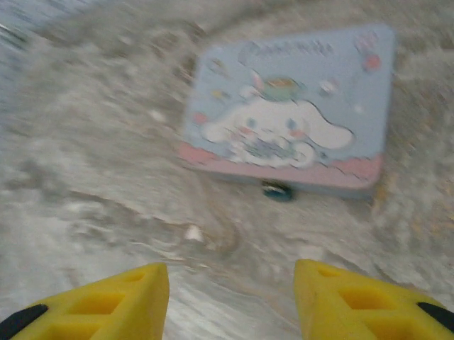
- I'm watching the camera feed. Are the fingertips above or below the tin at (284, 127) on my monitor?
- The fingertips appear below the tin at (284, 127) in the picture.
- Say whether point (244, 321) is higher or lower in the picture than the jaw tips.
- In the picture, point (244, 321) appears lower than the jaw tips.
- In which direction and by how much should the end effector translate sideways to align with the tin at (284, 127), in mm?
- Maybe 45 millimetres to the right.
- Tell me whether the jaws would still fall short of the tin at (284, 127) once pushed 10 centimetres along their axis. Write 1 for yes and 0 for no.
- 1
